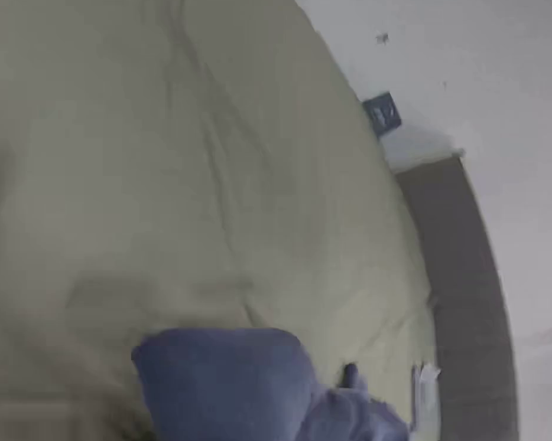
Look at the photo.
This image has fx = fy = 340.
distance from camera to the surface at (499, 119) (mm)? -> 1224 millimetres
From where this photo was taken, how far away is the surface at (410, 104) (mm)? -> 1232 millimetres
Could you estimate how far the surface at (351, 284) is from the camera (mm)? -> 378 millimetres
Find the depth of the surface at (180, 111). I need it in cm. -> 18.2 centimetres
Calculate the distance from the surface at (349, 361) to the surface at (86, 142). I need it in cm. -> 30.2 centimetres
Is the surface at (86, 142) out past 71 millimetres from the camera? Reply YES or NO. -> YES
